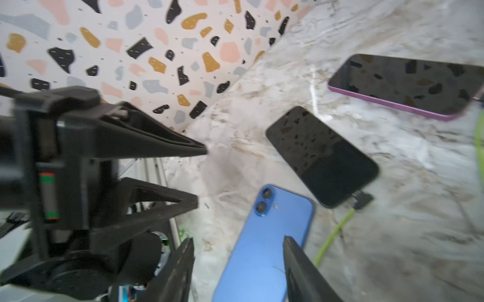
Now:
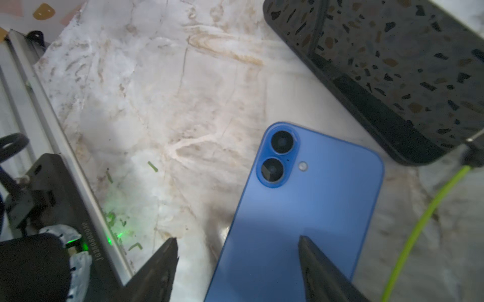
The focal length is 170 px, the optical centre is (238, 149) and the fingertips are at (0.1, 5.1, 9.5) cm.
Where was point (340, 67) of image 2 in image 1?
[296, 160]
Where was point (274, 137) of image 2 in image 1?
[263, 191]
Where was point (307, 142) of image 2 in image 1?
[279, 194]
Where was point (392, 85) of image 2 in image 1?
[318, 169]
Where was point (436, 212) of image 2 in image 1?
[342, 234]
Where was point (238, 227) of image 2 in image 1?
[242, 237]
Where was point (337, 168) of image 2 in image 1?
[291, 207]
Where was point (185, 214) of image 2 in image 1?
[218, 231]
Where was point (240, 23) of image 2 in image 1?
[256, 137]
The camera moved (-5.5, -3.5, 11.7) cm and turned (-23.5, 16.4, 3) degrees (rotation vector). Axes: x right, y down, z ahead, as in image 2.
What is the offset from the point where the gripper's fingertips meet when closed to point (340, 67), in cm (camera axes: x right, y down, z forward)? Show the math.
Same point in image 1: (296, 160)
Lens distortion: small
With the camera's turn undone = (296, 160) rotated by (23.5, -16.4, -3) degrees = (245, 87)
Disparity in x = 245 − 340 = -95 px
Pixels from centre = 245 − 238 = 7 px
Depth = (focal length × move right − pixels from centre × move ahead) / disparity = (170 × (-5.5) − 7 × 11.7) / (-95) = (-935 − 81.9) / (-95) = -1016.9 / (-95) = 10.7 cm
Right of the camera ≈ 6.4 cm
Down from the camera ≈ -4.9 cm
From the fingertips = (right, down, depth) − fingertips = (6.4, -4.9, 10.7) − (0.1, 5.1, 9.5) = (6.3, -10.0, 1.2) cm
Between the fingers? no
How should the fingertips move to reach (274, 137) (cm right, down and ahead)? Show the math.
Same point in image 1: (263, 191)
Lens distortion: small
With the camera's turn undone = (263, 191) rotated by (23.5, -16.4, -3) degrees = (214, 120)
Disparity in x = 214 − 274 = -60 px
Pixels from centre = 214 − 238 = -24 px
Depth = (focal length × move right − pixels from centre × move ahead) / disparity = (170 × (-5.5) − (-24) × 11.7) / (-60) = (-935 − (-280.8)) / (-60) = -654.2 / (-60) = 10.9 cm
Right of the camera = (x − centre x) × depth / focal length = (274 − 238) × 10.9 / 170 = 2.3 cm
Down from the camera = (y − centre y) × depth / focal length = (137 − 149) × 10.9 / 170 = -0.8 cm
From the fingertips = (right, down, depth) − fingertips = (2.3, -0.8, 10.9) − (0.1, 5.1, 9.5) = (2.2, -5.9, 1.4) cm
Between the fingers? no
